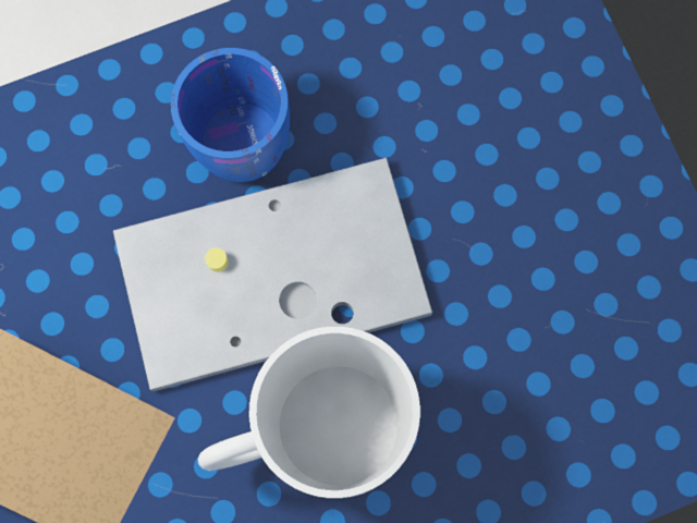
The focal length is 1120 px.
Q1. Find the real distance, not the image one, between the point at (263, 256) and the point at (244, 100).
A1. 10cm.

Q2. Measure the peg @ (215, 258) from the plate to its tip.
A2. 1cm.

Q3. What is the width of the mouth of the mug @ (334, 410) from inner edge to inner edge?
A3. 8cm.

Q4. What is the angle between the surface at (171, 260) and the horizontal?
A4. 0°.

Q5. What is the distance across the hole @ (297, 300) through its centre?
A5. 2cm.

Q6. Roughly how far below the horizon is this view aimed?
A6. 77°.

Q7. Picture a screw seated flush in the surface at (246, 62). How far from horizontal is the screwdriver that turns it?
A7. 1°.

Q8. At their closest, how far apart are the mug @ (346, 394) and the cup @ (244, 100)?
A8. 11cm.

